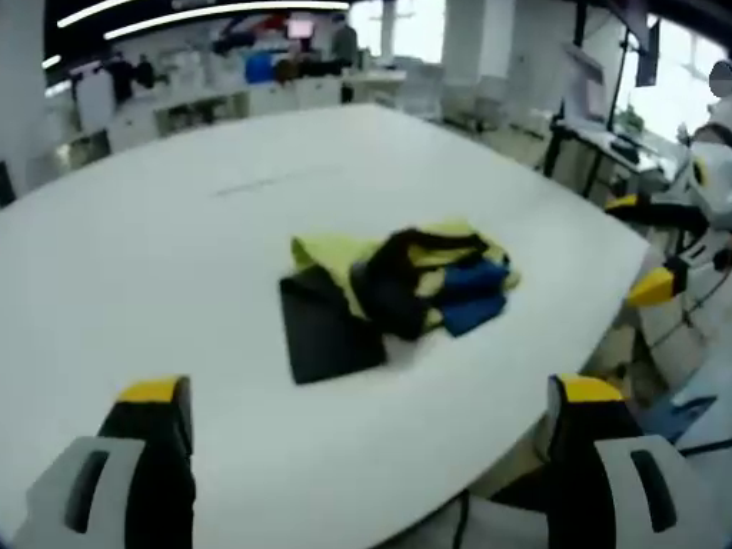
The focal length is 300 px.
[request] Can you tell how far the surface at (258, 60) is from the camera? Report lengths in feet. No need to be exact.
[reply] 6
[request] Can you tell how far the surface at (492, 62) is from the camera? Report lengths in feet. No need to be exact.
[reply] 11
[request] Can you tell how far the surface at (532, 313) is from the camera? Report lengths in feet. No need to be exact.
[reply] 1
